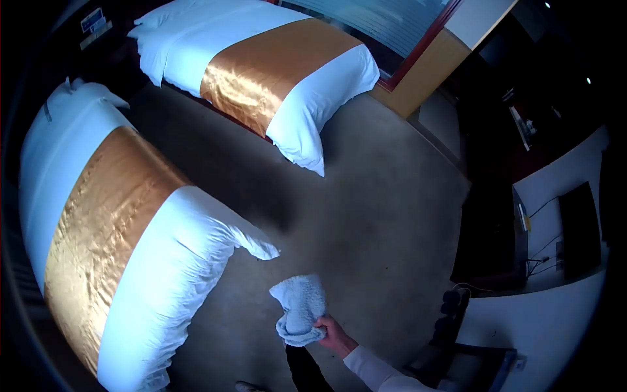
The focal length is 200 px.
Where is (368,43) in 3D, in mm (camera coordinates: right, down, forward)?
(708, -1824, 1807)

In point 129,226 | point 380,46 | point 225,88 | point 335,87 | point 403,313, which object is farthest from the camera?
point 380,46

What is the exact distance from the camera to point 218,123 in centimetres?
118.4

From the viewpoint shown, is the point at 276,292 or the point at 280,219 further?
the point at 280,219

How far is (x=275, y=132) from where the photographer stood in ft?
2.89

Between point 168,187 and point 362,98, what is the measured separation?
1.63m

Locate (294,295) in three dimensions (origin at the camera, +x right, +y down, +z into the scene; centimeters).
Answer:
(-3.8, 26.6, 49.2)

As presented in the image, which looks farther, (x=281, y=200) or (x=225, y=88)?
(x=281, y=200)

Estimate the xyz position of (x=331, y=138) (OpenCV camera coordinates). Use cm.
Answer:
(15.5, -39.5, 134.4)

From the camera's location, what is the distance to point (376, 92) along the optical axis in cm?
163.2

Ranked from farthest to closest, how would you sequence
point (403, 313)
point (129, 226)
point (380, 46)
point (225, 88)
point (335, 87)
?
point (380, 46)
point (403, 313)
point (335, 87)
point (225, 88)
point (129, 226)

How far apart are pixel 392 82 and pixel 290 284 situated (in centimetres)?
177.7

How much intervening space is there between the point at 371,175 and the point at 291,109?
2.640 feet

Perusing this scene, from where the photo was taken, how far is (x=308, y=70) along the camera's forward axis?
32.67 inches

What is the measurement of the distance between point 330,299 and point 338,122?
118.5cm

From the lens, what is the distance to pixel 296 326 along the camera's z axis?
44.4 centimetres

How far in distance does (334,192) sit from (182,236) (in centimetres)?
93.8

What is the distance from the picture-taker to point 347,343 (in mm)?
393

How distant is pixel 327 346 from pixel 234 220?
48.7 centimetres

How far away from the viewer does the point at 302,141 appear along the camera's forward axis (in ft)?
2.91

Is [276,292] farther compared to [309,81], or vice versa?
[309,81]

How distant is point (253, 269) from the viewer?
0.97 meters

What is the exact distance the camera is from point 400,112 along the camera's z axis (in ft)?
5.59
